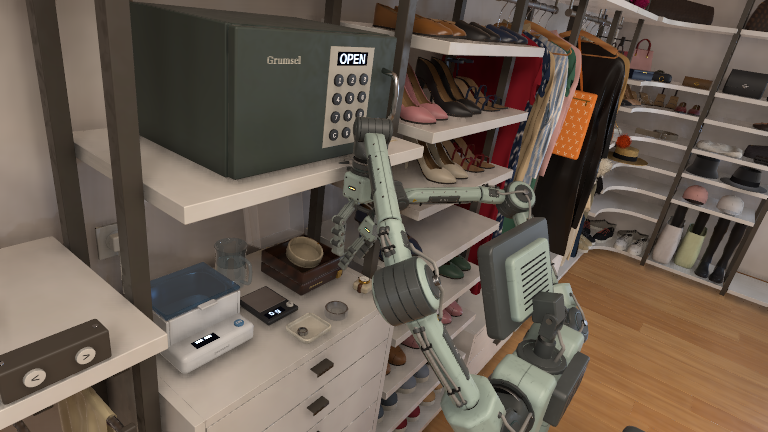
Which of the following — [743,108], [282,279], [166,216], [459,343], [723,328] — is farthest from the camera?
[743,108]

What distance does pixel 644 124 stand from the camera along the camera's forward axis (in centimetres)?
404.7

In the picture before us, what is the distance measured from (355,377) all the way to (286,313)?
29.8 cm

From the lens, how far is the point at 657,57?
387.1 cm

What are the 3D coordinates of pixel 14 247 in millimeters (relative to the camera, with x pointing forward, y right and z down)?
(904, -708, 60)

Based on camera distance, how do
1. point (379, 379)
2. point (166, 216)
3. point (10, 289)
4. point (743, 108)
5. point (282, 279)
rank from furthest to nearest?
point (743, 108)
point (379, 379)
point (282, 279)
point (166, 216)
point (10, 289)

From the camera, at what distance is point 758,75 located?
324.6cm

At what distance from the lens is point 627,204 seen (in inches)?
157.84

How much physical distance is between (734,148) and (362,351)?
11.523 feet

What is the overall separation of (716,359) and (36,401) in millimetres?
3393

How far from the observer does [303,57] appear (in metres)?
0.826

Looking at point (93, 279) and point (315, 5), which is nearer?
point (93, 279)

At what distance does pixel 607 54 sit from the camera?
2.451m

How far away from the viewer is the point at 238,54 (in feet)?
2.365

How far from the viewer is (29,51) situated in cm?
86.3

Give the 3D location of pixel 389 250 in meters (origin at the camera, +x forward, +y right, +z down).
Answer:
(0.700, 0.008, 0.051)

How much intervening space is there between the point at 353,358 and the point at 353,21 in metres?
1.028

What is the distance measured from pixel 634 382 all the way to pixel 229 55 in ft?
8.828

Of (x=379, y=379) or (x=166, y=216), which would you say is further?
(x=379, y=379)

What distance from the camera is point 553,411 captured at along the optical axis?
90.2cm

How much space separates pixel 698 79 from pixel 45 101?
13.064 feet

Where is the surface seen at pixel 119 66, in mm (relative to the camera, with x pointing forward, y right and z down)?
(654, -367, -207)
